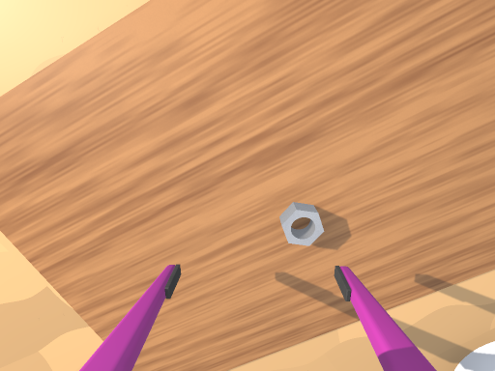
From the TCP, which is closer: pixel (70, 196) or the nut near (304, 233)?
The nut near (304, 233).
From the TCP, which is closer: pixel (484, 272) or pixel (341, 217)?
Pixel (341, 217).
